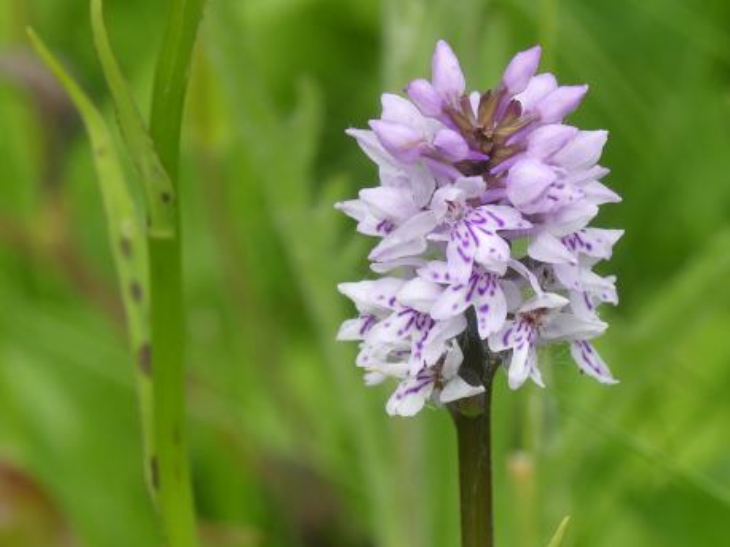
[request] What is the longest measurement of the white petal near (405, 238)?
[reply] 1.0 centimetres.
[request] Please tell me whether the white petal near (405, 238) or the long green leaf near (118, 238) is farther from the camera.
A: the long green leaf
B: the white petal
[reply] A
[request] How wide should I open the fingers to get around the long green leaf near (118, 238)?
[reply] 0.6 centimetres.
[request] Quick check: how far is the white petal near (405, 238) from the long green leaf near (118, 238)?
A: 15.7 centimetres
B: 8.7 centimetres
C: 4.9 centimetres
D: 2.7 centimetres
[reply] B
